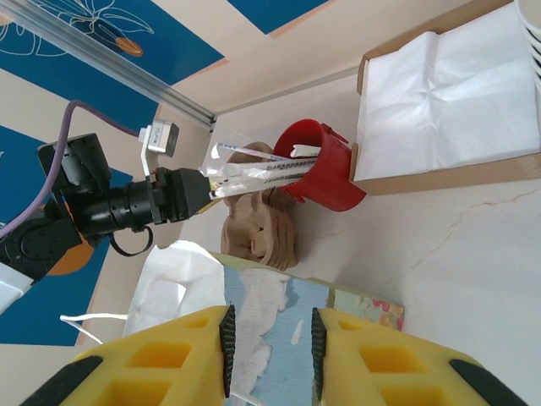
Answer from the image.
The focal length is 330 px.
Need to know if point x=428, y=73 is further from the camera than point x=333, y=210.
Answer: No
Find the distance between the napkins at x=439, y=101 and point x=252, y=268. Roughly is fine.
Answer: 31 centimeters
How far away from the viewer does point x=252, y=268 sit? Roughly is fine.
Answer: 24 centimeters
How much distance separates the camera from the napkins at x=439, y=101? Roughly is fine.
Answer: 39 centimeters
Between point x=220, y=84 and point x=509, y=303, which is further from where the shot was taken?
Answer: Point x=220, y=84
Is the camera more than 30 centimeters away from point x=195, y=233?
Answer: Yes
